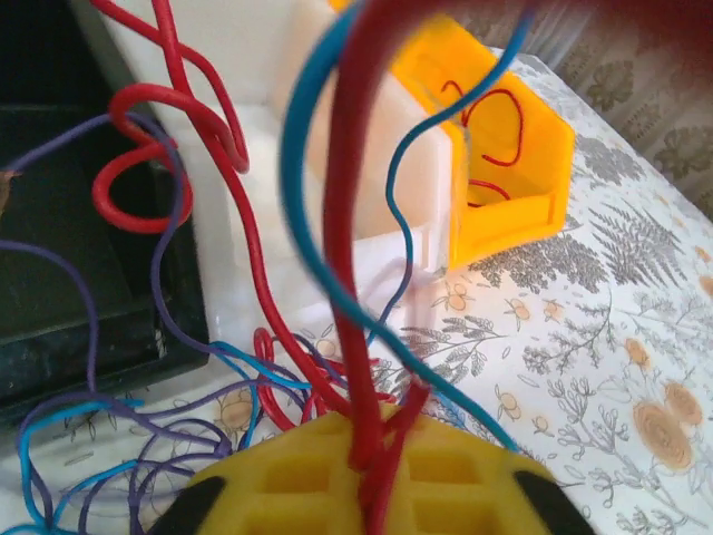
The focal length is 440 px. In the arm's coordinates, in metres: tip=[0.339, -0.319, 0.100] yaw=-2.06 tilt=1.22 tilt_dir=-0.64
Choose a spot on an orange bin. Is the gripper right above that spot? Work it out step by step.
Orange bin: at (524, 201)
Spot straight below the gripper: (277, 515)
Offset right in the picture ≈ 0.116 m
Offset up in the picture ≈ 0.166 m
Picture right, in the arm's axes = (cos(yaw), sin(yaw)) = (cos(-2.06), sin(-2.06)) = (-0.470, -0.883)
Picture up, in the arm's axes = (-sin(yaw), cos(yaw)) = (0.883, -0.470)
Move = offset right × picture right + offset up × picture up = 0.116 × (-0.470, -0.883) + 0.166 × (0.883, -0.470) = (0.092, -0.180) m
Target = tip + move = (0.339, -0.319) + (0.092, -0.180) = (0.431, -0.499) m
Length of the move = √(0.092² + (-0.180)²) = 0.202 m
Lined up (within 0.02 m)? 0.202 ≥ 0.02, so no
